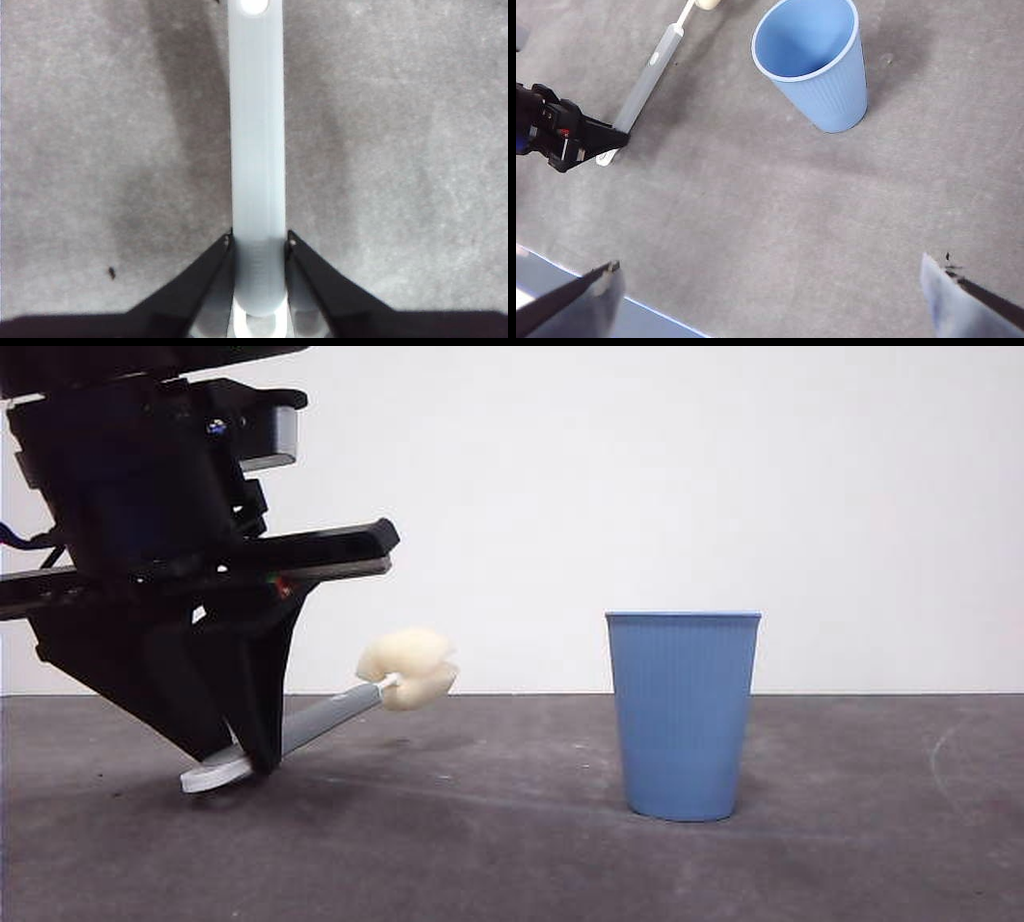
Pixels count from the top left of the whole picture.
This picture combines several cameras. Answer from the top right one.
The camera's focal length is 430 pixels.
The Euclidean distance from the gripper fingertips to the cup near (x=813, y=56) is 30.6 cm.
